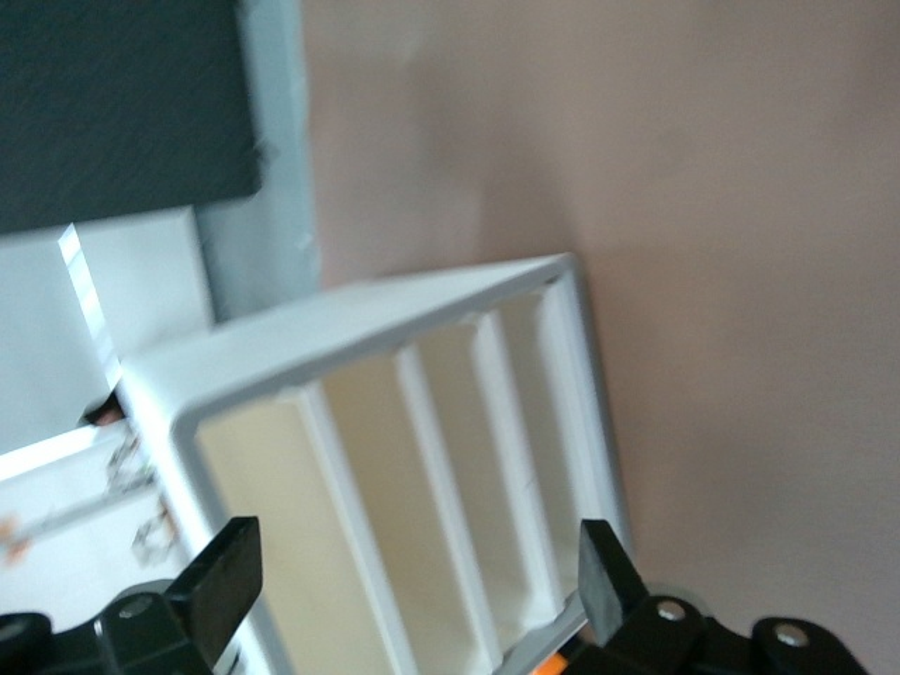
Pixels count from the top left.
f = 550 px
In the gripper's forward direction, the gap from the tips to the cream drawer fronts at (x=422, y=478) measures 18.3 cm.
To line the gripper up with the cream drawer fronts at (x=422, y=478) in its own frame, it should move 1.0 cm left and 4.1 cm down.
